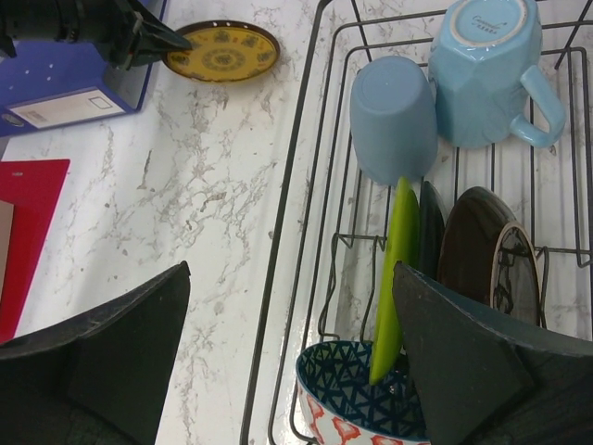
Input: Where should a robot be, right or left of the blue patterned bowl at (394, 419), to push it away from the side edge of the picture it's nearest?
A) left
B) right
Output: B
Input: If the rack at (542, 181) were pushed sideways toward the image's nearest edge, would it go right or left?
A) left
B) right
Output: B
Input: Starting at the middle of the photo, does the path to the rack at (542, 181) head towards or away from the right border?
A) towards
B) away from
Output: A
